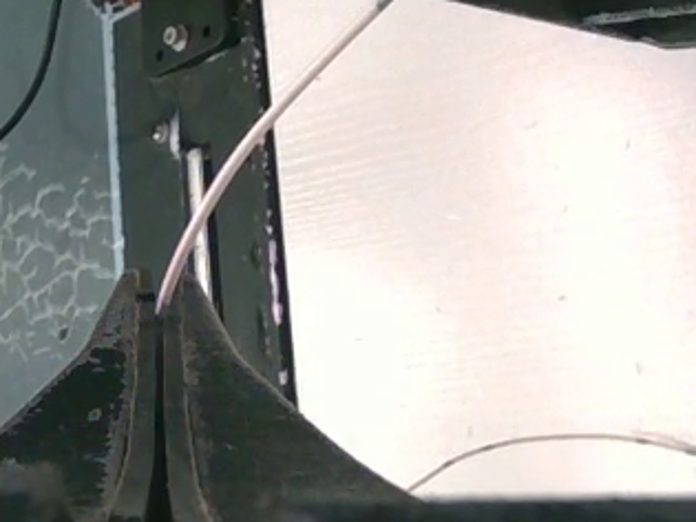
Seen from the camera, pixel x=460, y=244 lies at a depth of 0.383 m.
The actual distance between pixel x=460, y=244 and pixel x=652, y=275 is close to 0.075 m.
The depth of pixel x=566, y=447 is 0.353 m.
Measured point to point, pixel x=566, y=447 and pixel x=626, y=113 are 0.116 m apart.
